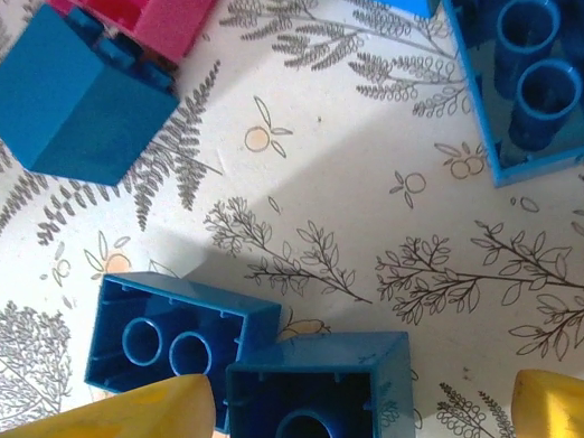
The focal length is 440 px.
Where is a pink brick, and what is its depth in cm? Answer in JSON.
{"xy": [159, 1], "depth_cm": 12.4}
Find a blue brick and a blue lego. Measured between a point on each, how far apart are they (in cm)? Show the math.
Blue brick: at (82, 108), depth ≈ 12.0 cm
Blue lego: at (554, 93), depth ≈ 10.1 cm
Gap in the image plane ≈ 12.3 cm
Depth gap = 12.0 - 10.1 = 1.9 cm
Total distance = sqrt(gap in the image plane^2 + depth gap^2) = sqrt(12.3^2 + 1.9^2) = 12.4 cm
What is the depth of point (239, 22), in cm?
14.2
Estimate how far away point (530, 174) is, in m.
0.10
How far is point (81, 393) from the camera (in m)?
0.15
